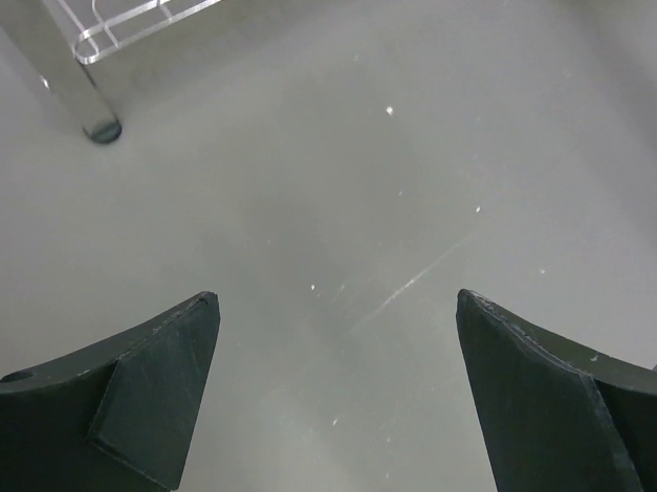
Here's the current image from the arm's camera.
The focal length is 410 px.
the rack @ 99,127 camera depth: 27.4 centimeters.
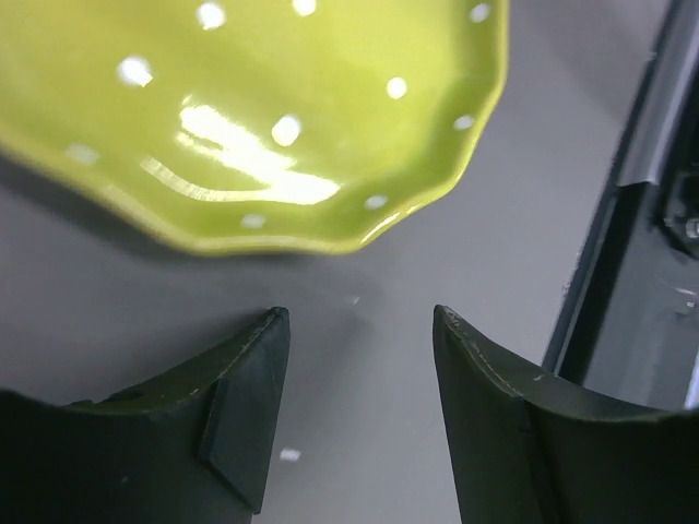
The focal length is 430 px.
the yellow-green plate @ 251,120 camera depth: 14.2 centimeters.
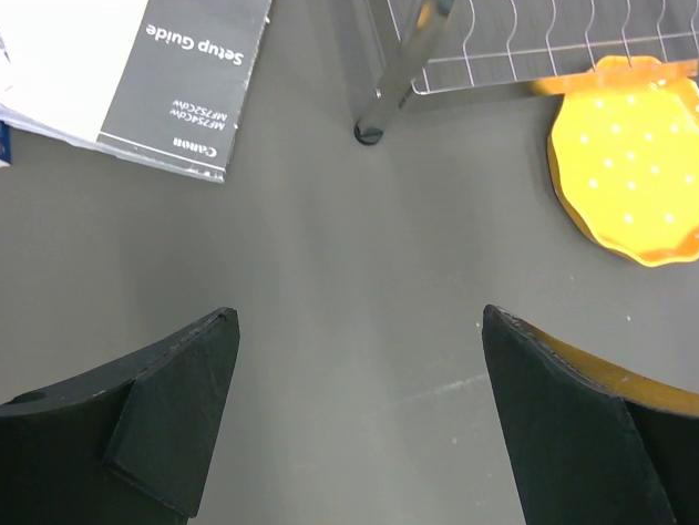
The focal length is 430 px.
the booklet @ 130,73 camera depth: 31.1 centimeters.
